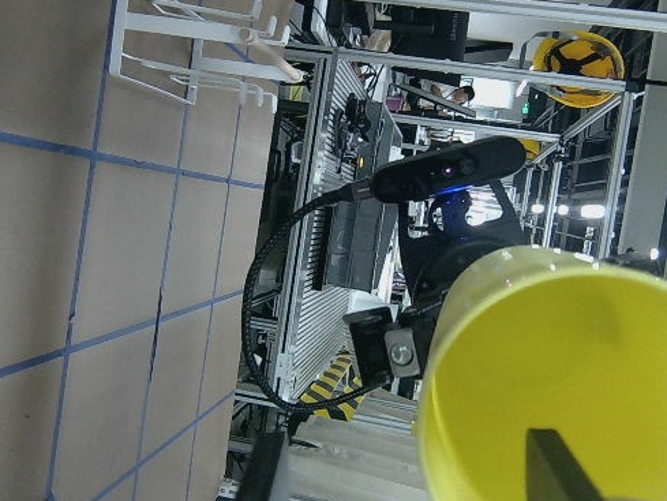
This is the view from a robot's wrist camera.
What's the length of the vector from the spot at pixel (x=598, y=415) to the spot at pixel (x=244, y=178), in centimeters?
Approx. 116.2 cm
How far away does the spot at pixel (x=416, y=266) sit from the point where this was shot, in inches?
Approx. 14.5 in
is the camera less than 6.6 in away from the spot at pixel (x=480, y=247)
No
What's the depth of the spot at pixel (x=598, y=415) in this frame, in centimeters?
Approx. 21.5 cm
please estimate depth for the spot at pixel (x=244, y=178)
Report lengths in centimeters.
Approx. 132.5 cm
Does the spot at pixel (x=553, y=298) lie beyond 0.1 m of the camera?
Yes
